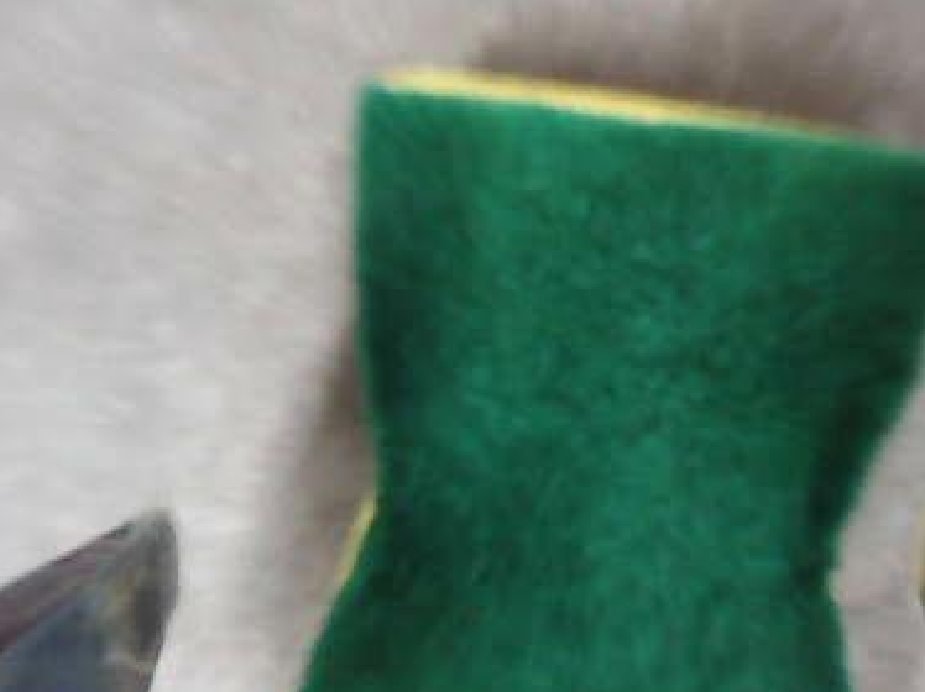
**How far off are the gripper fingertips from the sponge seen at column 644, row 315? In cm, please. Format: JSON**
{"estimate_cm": 3.2}

